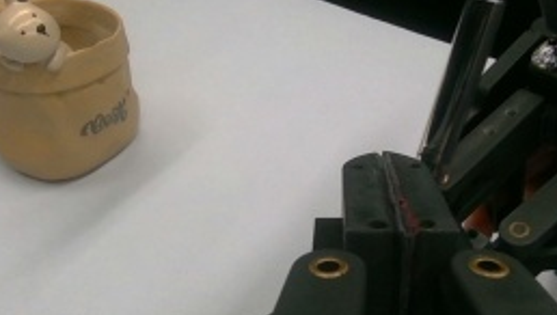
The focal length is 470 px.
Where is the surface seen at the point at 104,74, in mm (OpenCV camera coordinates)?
(-94, -46, 272)

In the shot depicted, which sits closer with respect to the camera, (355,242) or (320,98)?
(355,242)

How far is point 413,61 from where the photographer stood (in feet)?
1.483

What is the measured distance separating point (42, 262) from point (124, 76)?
0.367 feet

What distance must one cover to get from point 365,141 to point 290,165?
6.7 centimetres

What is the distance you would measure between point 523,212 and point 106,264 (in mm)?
205

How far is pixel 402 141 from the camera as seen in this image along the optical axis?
352 millimetres

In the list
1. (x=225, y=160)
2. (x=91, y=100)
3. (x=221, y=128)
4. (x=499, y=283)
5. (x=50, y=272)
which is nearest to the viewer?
(x=499, y=283)

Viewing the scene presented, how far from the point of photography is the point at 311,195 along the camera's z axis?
300 mm

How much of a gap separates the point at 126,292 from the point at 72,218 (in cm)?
6.0

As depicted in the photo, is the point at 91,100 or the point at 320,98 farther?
the point at 320,98

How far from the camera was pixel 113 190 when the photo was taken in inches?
11.38

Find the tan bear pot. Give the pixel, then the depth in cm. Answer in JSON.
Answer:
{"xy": [55, 89], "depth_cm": 25.4}

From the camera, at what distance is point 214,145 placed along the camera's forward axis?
1.077 ft

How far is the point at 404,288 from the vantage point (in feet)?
0.254

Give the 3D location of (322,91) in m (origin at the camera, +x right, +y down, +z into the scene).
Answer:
(0.038, -0.055, 0.394)

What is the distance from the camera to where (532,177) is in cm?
16.3

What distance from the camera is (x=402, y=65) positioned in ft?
1.457
